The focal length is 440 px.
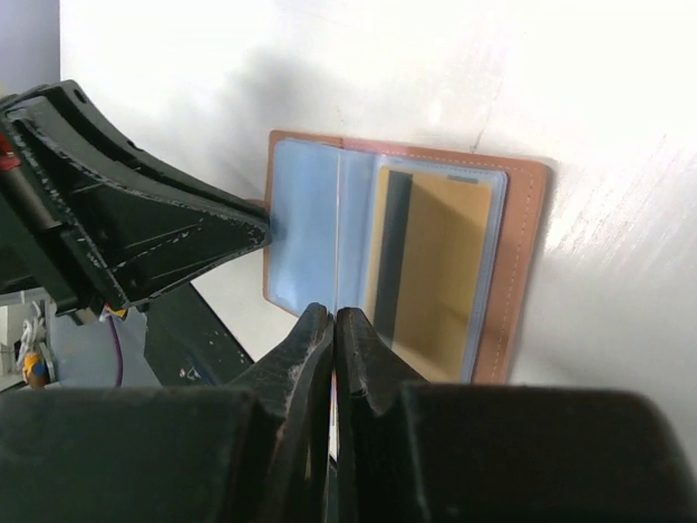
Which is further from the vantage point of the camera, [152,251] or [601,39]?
[152,251]

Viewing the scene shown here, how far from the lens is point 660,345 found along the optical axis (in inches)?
5.20

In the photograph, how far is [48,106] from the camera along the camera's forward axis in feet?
0.579

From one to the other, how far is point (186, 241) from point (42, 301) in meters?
0.797

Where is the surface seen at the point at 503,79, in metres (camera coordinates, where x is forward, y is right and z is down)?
(0.154, 0.055, -0.064)

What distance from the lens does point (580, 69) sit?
0.136m

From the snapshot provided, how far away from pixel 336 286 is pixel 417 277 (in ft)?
0.173

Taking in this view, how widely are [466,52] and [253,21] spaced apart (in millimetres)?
144

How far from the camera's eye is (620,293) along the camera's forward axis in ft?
0.451

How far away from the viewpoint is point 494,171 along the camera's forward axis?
6.24 inches

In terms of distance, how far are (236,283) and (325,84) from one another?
0.149m

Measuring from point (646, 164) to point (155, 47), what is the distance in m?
0.350

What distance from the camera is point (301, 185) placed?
229mm

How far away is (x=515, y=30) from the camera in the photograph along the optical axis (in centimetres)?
14.8

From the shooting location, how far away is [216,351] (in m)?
0.338

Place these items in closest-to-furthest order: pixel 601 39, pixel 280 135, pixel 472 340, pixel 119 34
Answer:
pixel 601 39
pixel 472 340
pixel 280 135
pixel 119 34

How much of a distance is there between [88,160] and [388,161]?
0.416 feet

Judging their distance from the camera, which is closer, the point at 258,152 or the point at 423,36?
the point at 423,36

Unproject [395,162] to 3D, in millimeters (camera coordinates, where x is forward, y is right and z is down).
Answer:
(186, 20, -42)

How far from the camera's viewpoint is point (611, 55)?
130mm

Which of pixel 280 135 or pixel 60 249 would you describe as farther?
pixel 280 135

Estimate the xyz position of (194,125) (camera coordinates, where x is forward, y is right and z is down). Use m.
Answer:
(0.312, -0.111, -0.098)

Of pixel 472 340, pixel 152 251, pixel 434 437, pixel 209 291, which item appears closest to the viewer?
pixel 434 437
